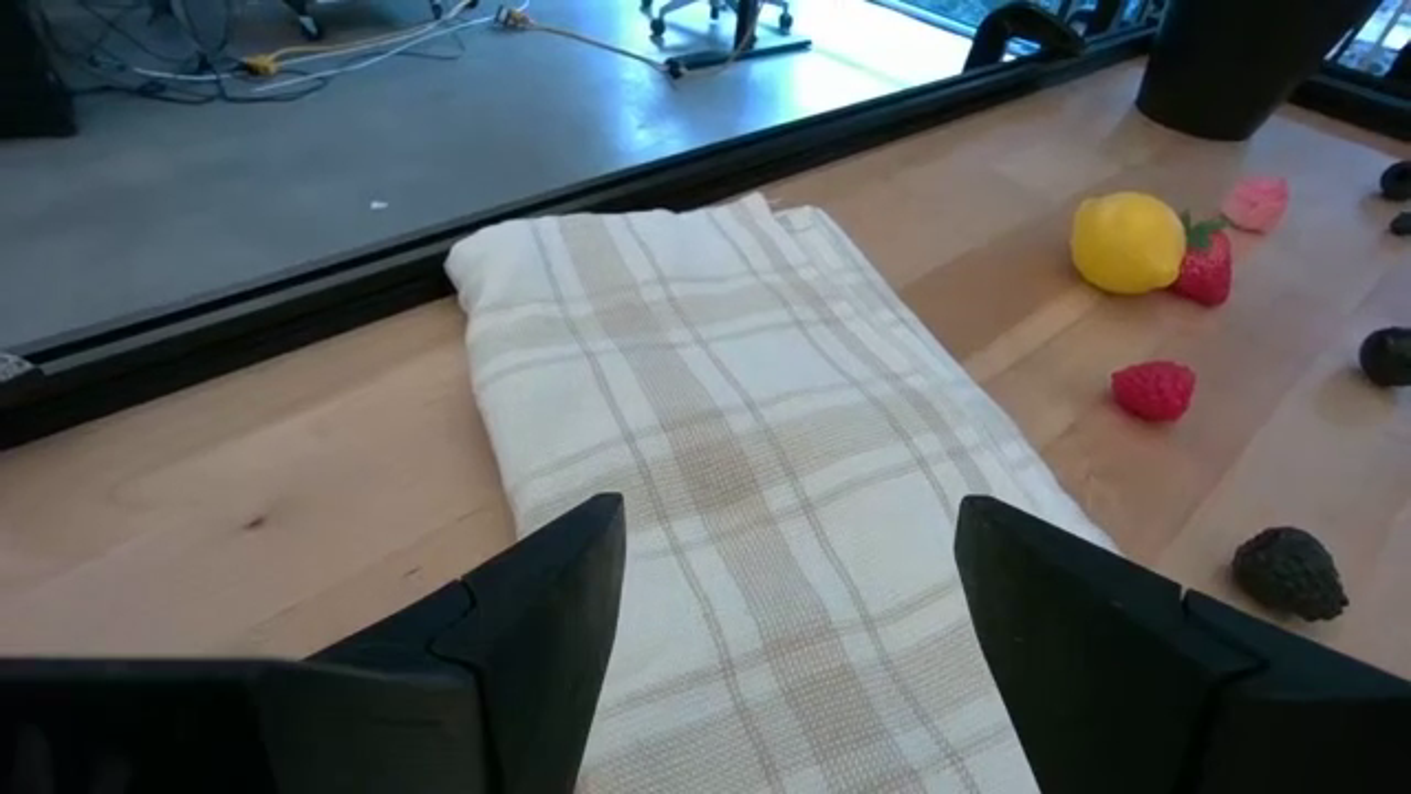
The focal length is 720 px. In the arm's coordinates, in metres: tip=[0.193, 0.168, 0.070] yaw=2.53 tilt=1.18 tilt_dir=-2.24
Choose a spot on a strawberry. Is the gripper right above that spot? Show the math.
Strawberry: pixel (1154, 387)
Where the gripper would land: (710, 741)
Offset right in the picture ≈ 0.170 m
Offset up in the picture ≈ 0.137 m
Picture right, in the arm's axes = (cos(yaw), sin(yaw)) = (cos(2.53), sin(2.53)) = (-0.819, 0.574)
Picture up, in the arm's axes = (-sin(yaw), cos(yaw)) = (-0.574, -0.819)
Move = offset right · picture right + offset up · picture up = 0.170 · (-0.819, 0.574) + 0.137 · (-0.574, -0.819) = (-0.218, -0.015) m
Target = tip + move = (0.193, 0.168) + (-0.218, -0.015) = (-0.025, 0.153) m
Length of the move = √((-0.218)² + (-0.015)²) = 0.219 m
Lined up (within 0.02 m)? 0.219 ≥ 0.02, so no
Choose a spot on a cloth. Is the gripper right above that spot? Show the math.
Cloth: pixel (713, 376)
Where the gripper would land: (710, 741)
Offset right in the picture ≈ 0.000 m
Offset up in the picture ≈ 0.121 m
Picture right, in the arm's axes = (cos(yaw), sin(yaw)) = (cos(2.53), sin(2.53)) = (-0.819, 0.574)
Picture up, in the arm's axes = (-sin(yaw), cos(yaw)) = (-0.574, -0.819)
Move = offset right · picture right + offset up · picture up = 0.000 · (-0.819, 0.574) + 0.121 · (-0.574, -0.819) = (-0.069, -0.099) m
Target = tip + move = (0.193, 0.168) + (-0.069, -0.099) = (0.124, 0.069) m
Length of the move = √((-0.069)² + (-0.099)²) = 0.121 m
Lined up (within 0.02 m)? 0.121 ≥ 0.02, so no
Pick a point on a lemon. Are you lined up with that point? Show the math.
Lemon: pixel (1129, 234)
Where the gripper would land: (710, 741)
Offset right in the picture ≈ 0.188 m
Offset up in the picture ≈ 0.220 m
Picture right, in the arm's axes = (cos(yaw), sin(yaw)) = (cos(2.53), sin(2.53)) = (-0.819, 0.574)
Picture up, in the arm's axes = (-sin(yaw), cos(yaw)) = (-0.574, -0.819)
Move = offset right · picture right + offset up · picture up = 0.188 · (-0.819, 0.574) + 0.220 · (-0.574, -0.819) = (-0.280, -0.072) m
Target = tip + move = (0.193, 0.168) + (-0.280, -0.072) = (-0.087, 0.096) m
Length of the move = √((-0.280)² + (-0.072)²) = 0.289 m
Lined up (within 0.02 m)? 0.289 ≥ 0.02, so no
